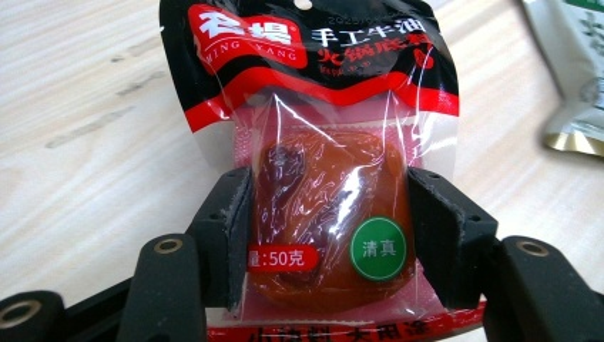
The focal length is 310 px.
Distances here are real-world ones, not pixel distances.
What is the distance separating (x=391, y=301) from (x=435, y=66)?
80 mm

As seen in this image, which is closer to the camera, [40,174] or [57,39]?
[40,174]

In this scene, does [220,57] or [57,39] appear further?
[57,39]

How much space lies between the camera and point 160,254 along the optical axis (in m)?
0.06

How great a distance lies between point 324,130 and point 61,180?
0.492 feet

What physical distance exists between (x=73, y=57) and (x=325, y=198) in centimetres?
19.3

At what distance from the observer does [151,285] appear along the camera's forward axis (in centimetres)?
5.4

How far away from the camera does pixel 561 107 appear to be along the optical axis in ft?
0.69

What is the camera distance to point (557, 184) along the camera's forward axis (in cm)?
19.0

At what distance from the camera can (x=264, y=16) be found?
0.11 meters

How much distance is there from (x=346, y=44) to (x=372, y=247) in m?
0.07

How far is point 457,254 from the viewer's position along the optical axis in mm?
70

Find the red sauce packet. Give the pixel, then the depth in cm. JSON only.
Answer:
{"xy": [324, 177], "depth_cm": 9.0}

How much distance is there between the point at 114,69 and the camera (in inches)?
7.40

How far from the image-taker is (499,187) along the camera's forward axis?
186 millimetres

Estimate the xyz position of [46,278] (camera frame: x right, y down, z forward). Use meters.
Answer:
(-0.121, 0.051, 0.146)

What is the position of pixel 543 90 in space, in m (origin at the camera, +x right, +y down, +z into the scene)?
(0.169, -0.057, 0.215)
